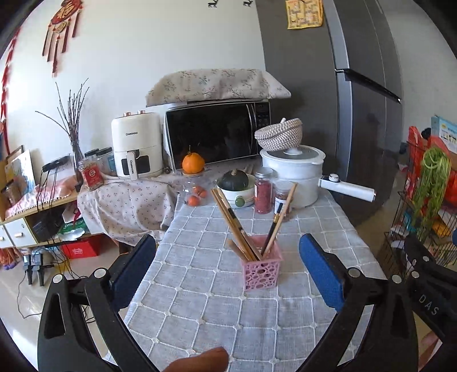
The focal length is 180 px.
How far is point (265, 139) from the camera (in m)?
0.57
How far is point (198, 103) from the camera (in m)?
0.63
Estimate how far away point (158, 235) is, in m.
0.75
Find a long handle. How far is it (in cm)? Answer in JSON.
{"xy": [350, 189], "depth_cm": 47.4}
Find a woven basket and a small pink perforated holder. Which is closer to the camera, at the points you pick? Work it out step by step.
Woven basket: at (278, 134), depth ≈ 53.7 cm
Small pink perforated holder: at (261, 269), depth ≈ 30.0 cm
Compare the depths: 30.0 < 53.7
Answer: small pink perforated holder
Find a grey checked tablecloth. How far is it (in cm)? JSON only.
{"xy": [200, 309], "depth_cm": 29.2}
